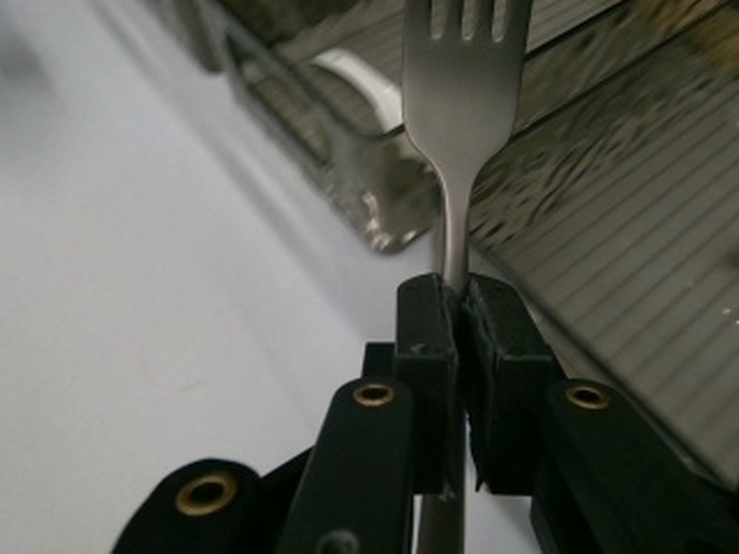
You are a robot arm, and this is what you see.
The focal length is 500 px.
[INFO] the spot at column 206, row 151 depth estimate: 11.0 in
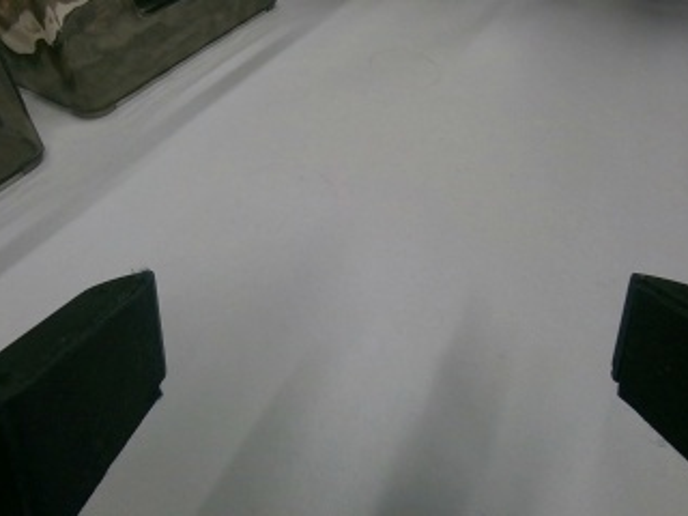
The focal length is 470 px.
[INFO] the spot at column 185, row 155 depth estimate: 7.6 in
